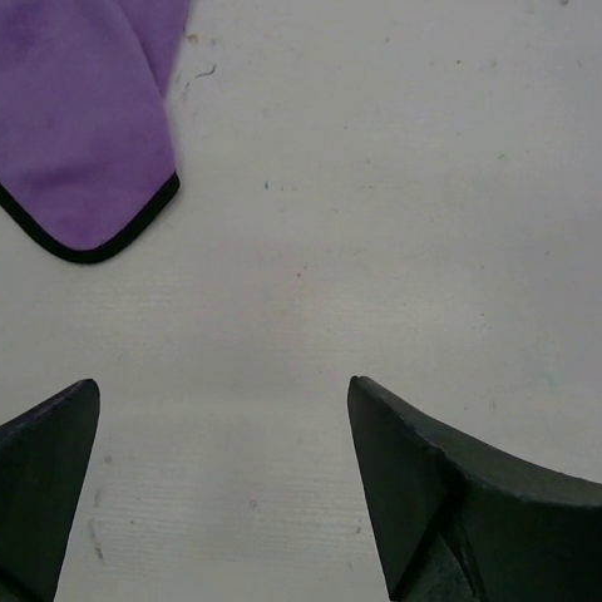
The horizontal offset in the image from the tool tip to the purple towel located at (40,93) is 132 millimeters to the left.
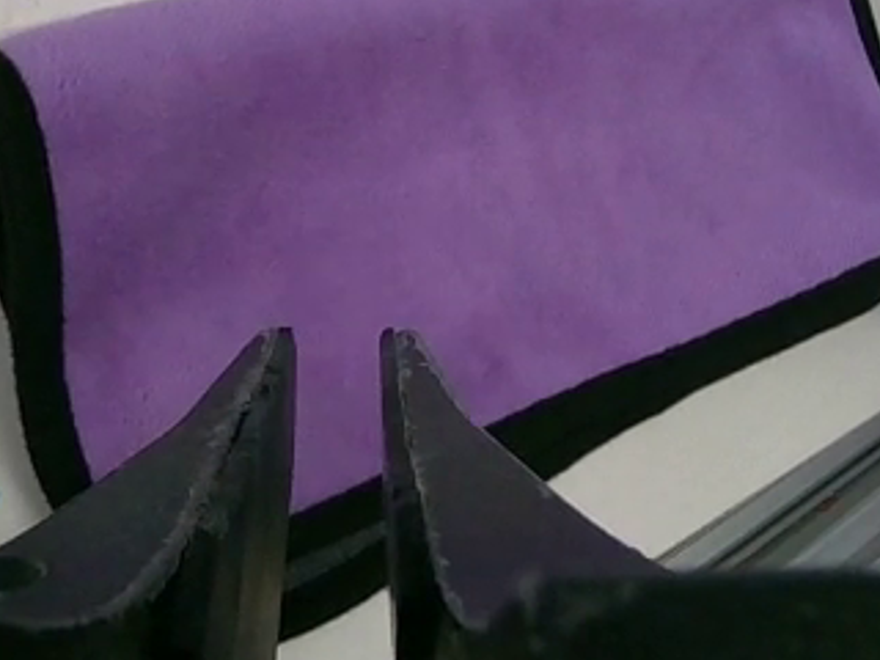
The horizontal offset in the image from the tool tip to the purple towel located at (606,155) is 69 millimeters to the right.
